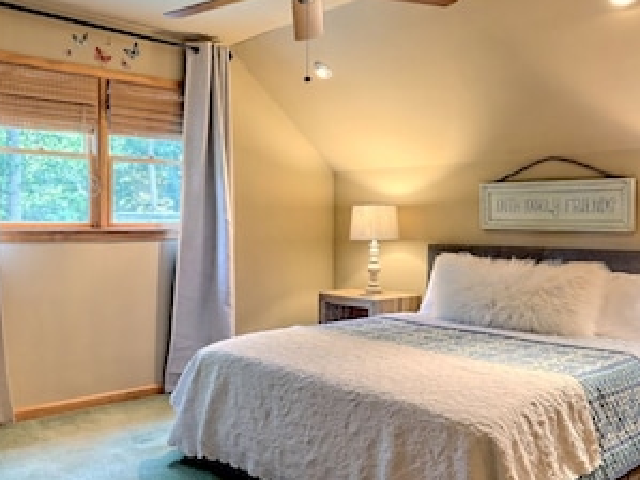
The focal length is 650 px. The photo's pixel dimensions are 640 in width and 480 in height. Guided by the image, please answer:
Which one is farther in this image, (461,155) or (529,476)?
(461,155)

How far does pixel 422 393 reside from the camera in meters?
2.42

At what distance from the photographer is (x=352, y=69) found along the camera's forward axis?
434 centimetres

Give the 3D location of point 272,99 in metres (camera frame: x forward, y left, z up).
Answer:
(5.01, 0.39, 1.09)

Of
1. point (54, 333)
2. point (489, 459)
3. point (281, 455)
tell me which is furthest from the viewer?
point (54, 333)

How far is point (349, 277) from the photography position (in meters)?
5.46

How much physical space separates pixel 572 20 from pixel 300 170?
241 cm

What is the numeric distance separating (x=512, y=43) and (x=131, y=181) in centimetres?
247

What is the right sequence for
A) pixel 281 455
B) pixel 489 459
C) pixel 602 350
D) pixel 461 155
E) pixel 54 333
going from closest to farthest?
1. pixel 489 459
2. pixel 281 455
3. pixel 602 350
4. pixel 54 333
5. pixel 461 155

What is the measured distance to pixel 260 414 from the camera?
9.12 feet

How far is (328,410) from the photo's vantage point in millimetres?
2536

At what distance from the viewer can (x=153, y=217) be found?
4400 millimetres

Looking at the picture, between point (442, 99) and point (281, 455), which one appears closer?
point (281, 455)

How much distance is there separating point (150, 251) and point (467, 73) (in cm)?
231

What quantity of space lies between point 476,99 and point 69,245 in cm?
268

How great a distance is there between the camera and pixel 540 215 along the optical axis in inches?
169

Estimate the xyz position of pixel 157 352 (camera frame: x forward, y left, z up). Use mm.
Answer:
(4407, 1142, -780)

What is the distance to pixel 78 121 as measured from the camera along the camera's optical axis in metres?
3.93

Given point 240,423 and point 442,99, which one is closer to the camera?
point 240,423

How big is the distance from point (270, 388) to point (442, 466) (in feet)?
2.71

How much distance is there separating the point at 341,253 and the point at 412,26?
2.20 metres

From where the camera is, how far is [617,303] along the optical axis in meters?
3.70

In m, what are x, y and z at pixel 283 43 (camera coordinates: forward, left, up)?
(4.42, 0.27, 1.34)
